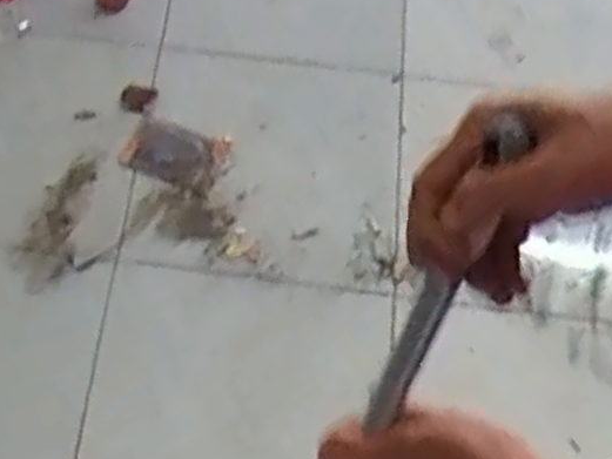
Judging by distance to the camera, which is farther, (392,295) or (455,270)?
(392,295)

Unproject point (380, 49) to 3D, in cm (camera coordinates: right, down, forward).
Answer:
(12.3, -30.2, 154.9)

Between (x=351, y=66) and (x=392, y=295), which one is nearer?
(x=392, y=295)

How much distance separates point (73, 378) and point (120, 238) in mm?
211

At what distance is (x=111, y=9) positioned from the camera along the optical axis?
145.1 centimetres

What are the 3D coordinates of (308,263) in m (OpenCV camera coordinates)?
(0.002, 0.050, 1.328)

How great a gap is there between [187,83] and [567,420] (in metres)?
0.752

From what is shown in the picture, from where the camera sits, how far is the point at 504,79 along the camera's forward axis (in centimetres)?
159.2

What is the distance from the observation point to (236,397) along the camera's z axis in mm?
1198

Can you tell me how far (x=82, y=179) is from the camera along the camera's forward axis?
1324 mm

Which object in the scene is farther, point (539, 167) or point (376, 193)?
point (376, 193)

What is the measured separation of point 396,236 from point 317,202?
129 mm

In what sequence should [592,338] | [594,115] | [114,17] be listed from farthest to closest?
[114,17]
[592,338]
[594,115]

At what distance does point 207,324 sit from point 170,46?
1.601ft

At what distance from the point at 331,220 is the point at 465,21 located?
1.559 feet

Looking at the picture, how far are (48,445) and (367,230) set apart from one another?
21.77 inches

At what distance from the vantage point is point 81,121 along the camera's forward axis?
138.0cm

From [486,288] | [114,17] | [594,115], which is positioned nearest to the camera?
[594,115]

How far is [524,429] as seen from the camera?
49.43 inches

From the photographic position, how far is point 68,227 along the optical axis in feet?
4.322

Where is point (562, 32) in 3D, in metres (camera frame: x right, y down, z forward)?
(0.448, -0.347, 1.650)

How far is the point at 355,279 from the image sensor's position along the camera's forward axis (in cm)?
131.8

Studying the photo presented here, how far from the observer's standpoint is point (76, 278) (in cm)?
128.3
